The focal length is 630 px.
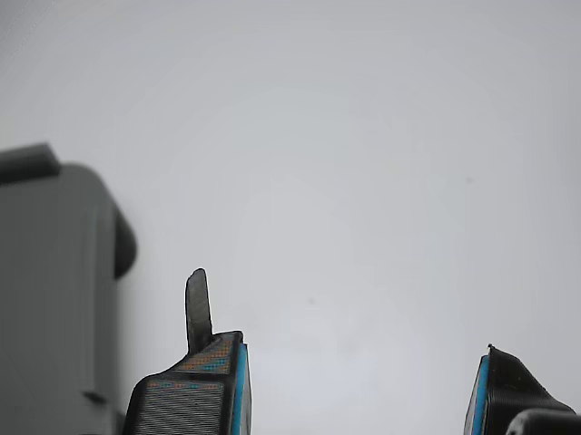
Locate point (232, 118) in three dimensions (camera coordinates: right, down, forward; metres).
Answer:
(-0.045, -0.075, 0.404)

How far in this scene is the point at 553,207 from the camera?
361mm

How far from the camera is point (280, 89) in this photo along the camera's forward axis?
413 mm

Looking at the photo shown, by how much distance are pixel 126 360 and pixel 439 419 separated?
0.573 ft

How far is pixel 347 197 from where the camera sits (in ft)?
1.221

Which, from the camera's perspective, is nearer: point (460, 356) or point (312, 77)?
point (460, 356)

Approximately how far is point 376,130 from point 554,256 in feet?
0.453

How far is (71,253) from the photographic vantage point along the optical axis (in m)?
0.301

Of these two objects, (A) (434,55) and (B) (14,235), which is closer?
(B) (14,235)

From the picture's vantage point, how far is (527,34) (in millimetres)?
430

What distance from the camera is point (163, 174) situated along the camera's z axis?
1.271 feet

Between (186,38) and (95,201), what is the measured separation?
185 millimetres

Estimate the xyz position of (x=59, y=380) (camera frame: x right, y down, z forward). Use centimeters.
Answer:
(-11.6, 7.1, 27.2)

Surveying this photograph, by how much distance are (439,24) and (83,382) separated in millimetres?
352

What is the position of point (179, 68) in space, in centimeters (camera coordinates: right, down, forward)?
(-8.7, -11.8, 42.9)

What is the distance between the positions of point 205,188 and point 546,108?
0.776ft

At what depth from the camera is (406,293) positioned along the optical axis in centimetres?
34.3

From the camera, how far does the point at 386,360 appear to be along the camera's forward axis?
326mm

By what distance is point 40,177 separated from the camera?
0.323m

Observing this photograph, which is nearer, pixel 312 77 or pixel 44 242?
pixel 44 242

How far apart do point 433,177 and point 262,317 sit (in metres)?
0.134
